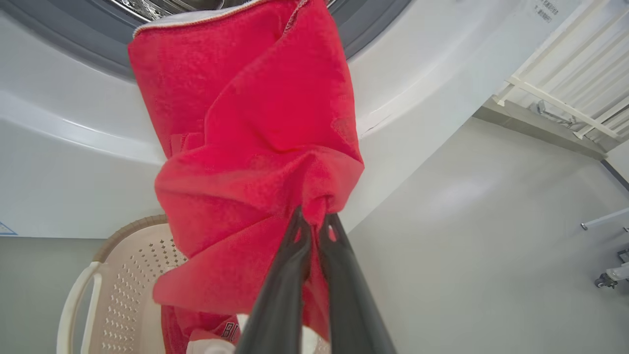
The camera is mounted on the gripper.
Input: How far back from the lens is point (x=281, y=75) (cm)?
Output: 15.6 cm
Input: How far back from the lens is the red cloth at (x=255, y=148) (cm)?
Output: 16.1 cm
Input: How far back from the lens is point (x=430, y=135) (cm)?
Output: 27.1 cm
Input: How far back from the lens is point (x=90, y=122) (cm)?
Output: 21.1 cm
Input: How far back from the lens is point (x=355, y=69) (cm)?
Output: 21.3 cm
Input: How far back from the lens is point (x=103, y=153) (cm)?
Output: 22.2 cm
